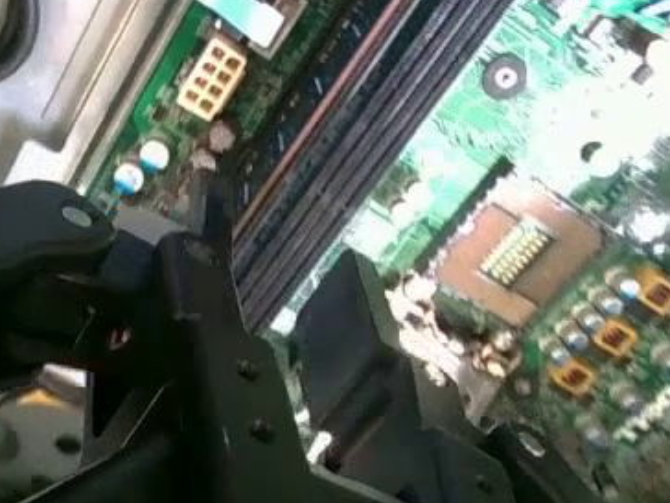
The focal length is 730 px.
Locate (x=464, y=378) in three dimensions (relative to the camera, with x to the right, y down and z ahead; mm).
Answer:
(41, 41, 238)

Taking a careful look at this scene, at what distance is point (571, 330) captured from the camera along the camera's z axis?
9.43 inches

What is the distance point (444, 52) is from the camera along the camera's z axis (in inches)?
7.48

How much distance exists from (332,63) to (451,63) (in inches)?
1.51

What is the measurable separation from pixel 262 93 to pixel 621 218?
4.43 inches

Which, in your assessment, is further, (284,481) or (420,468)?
(420,468)

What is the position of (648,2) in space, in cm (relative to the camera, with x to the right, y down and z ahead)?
(7.6, -6.0, 18.7)

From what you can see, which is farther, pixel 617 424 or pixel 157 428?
pixel 617 424

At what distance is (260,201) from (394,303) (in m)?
0.068

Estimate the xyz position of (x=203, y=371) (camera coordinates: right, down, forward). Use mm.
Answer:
(-16, 14, 85)

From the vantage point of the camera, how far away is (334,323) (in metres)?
0.136

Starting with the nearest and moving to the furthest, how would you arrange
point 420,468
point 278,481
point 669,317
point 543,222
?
1. point 278,481
2. point 420,468
3. point 543,222
4. point 669,317

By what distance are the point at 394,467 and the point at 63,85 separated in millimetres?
152

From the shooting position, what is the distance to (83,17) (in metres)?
0.193

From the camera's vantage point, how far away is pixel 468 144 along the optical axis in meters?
0.209

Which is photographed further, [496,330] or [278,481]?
[496,330]

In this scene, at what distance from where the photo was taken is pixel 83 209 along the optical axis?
10.7 centimetres

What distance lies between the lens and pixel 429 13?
0.603 ft

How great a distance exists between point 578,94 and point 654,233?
52mm

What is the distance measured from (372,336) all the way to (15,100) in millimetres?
138

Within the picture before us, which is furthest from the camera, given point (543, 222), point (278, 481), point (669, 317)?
point (669, 317)

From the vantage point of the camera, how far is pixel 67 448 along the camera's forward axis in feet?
0.843

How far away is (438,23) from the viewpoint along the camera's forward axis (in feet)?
0.612
